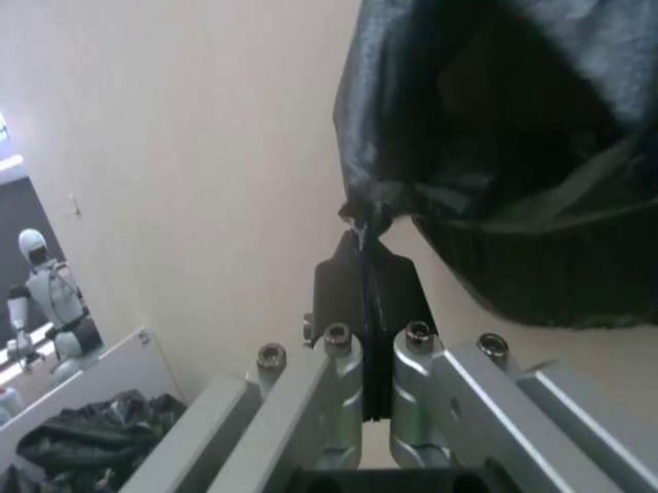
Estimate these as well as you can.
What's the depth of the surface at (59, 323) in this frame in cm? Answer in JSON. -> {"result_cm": 245.9}
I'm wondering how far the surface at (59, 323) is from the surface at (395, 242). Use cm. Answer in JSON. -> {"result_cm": 296.2}
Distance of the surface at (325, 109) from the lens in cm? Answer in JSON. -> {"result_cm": 41.0}
